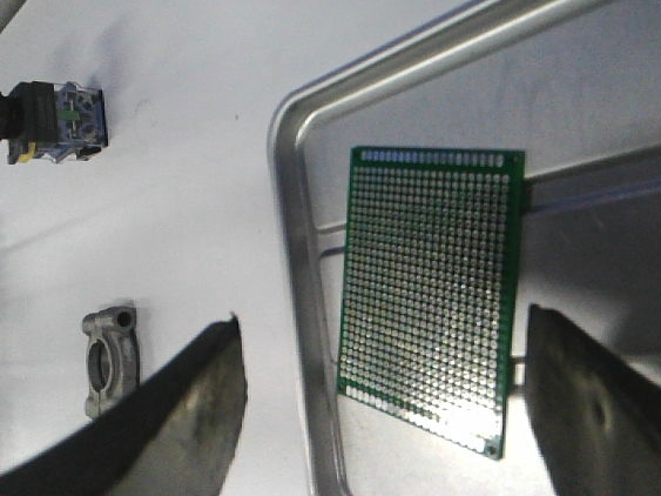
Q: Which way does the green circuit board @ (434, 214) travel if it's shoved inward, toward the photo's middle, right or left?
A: left
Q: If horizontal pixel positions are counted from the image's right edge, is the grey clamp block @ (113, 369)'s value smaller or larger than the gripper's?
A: larger
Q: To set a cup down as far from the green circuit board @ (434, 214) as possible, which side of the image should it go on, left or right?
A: left
